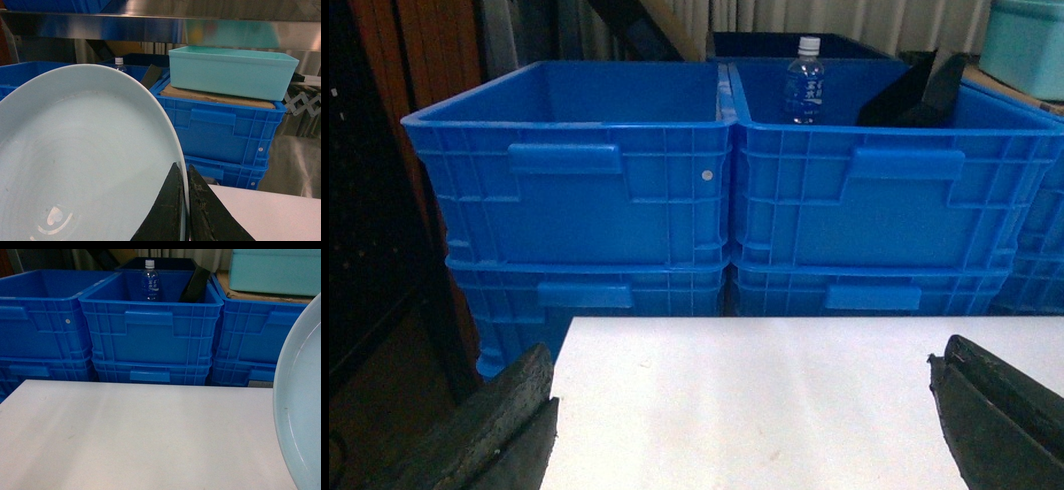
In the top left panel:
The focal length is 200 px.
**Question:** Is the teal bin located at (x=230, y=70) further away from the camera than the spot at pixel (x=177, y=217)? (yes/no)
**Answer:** yes

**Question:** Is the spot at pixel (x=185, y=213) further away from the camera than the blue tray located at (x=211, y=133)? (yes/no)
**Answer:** no

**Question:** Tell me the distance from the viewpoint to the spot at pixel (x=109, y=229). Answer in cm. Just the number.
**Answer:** 10.8

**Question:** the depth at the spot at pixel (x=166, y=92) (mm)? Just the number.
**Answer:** 526

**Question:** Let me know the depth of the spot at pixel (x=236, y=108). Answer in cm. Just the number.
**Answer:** 46.1

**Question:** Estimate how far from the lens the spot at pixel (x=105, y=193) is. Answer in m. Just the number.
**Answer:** 0.118

